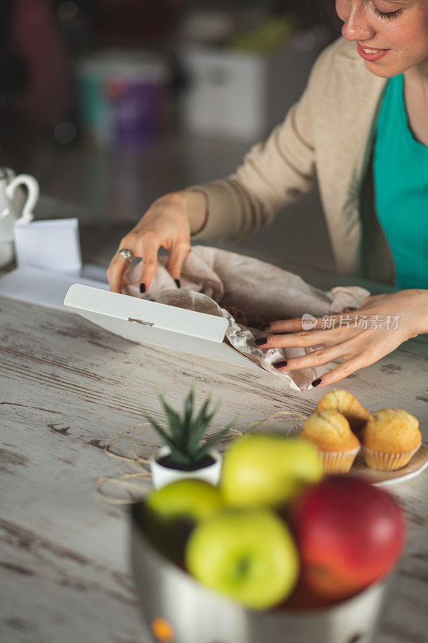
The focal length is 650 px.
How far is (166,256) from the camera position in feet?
3.69

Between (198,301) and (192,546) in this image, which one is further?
(198,301)

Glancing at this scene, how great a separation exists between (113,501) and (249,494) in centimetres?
24

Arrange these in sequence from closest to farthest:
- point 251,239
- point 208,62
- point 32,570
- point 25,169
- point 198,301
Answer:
point 32,570 → point 198,301 → point 251,239 → point 25,169 → point 208,62

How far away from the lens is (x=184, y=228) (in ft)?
3.94

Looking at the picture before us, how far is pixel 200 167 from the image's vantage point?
407 cm

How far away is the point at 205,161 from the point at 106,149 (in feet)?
2.47

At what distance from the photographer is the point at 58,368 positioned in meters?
0.96

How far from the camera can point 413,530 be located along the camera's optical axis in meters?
0.64

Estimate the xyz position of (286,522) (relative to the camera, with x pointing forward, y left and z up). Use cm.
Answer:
(47, -5, -15)

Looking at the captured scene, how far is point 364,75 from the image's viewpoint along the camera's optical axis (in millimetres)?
1352

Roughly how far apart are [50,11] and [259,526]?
454 cm

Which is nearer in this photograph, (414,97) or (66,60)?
(414,97)

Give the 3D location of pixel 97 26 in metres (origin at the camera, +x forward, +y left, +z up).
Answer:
(4.84, 0.86, 2.18)

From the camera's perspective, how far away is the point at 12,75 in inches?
153

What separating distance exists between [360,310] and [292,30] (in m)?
4.40

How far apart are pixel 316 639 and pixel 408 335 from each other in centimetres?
59

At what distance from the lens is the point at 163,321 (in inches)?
31.3

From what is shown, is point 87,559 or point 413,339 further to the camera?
point 413,339

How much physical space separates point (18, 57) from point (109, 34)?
1.20 meters

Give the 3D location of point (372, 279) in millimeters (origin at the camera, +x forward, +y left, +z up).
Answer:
(1534, -374, 99)

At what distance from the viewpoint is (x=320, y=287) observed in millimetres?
1203

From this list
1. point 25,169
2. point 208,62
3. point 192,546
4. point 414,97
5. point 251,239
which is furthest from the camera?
point 208,62
